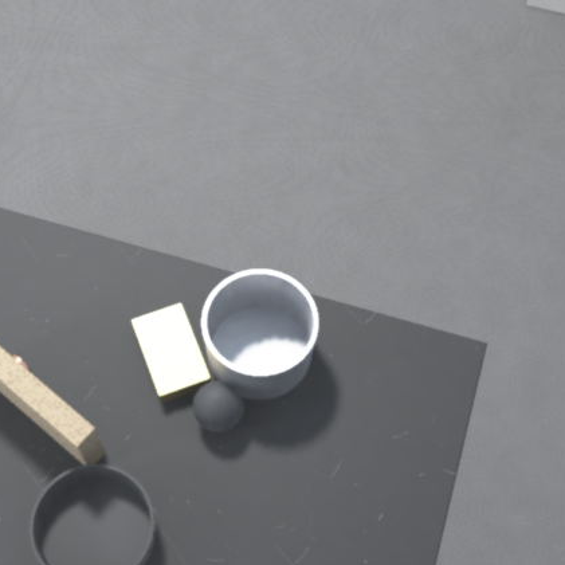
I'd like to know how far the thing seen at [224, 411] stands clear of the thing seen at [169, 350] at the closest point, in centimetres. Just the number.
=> 1
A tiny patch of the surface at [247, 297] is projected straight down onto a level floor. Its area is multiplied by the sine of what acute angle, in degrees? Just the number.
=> 2
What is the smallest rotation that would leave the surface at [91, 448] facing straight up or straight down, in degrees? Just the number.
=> 90
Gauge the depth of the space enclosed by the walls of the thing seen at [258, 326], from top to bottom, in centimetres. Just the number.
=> 8
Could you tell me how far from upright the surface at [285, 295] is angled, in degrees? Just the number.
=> 2
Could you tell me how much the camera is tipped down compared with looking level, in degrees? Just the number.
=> 63
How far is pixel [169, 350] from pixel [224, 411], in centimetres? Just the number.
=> 11
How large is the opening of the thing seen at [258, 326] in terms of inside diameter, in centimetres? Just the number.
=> 12
